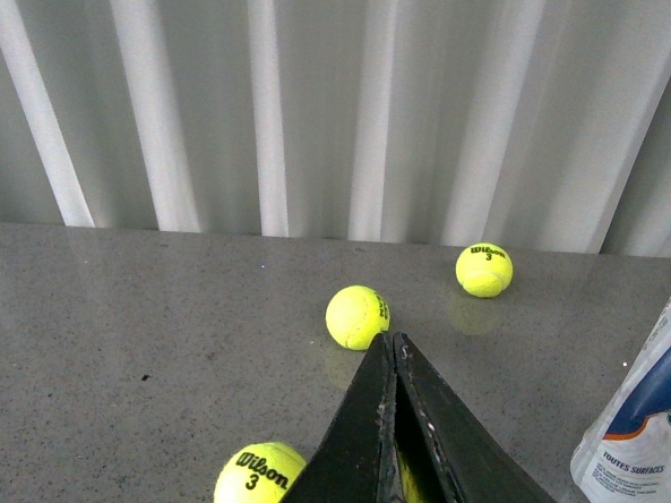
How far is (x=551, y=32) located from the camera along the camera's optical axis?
527mm

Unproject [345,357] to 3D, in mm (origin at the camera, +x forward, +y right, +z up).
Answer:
(473, 11, -111)

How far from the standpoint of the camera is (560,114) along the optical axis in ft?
1.933

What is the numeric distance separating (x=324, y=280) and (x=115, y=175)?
0.350m

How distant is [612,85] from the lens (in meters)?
0.558

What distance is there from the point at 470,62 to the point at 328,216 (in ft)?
0.948

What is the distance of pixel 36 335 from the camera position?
0.483m

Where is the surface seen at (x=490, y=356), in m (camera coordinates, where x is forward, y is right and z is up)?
(0.485, 0.168, -0.113)

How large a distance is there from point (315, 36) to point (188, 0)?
5.97 inches

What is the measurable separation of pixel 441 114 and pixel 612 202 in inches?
10.93

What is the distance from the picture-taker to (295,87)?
56.7 cm

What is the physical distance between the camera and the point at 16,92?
587 millimetres

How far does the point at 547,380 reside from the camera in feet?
1.498

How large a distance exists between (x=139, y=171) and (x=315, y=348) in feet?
1.263

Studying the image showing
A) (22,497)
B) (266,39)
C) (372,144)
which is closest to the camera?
(22,497)

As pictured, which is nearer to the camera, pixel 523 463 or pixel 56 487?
pixel 56 487

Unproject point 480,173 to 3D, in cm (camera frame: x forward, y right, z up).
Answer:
(62.3, 20.1, 10.7)

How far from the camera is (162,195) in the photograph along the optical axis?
25.81 inches

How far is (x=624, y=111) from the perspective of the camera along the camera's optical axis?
0.567 m

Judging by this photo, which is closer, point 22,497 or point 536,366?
point 22,497

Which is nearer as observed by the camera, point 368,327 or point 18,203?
point 368,327

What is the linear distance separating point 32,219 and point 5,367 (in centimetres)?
35.4

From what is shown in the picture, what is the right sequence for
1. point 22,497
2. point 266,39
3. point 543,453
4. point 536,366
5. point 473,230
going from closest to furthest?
point 22,497, point 543,453, point 536,366, point 266,39, point 473,230
